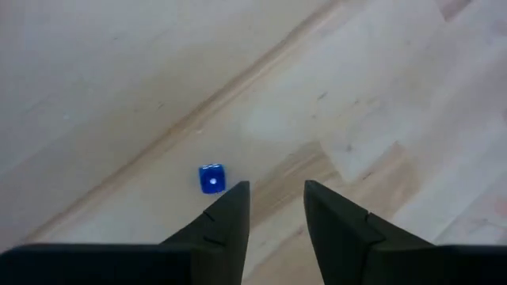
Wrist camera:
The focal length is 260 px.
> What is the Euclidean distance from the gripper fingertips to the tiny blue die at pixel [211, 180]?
about 4.7cm
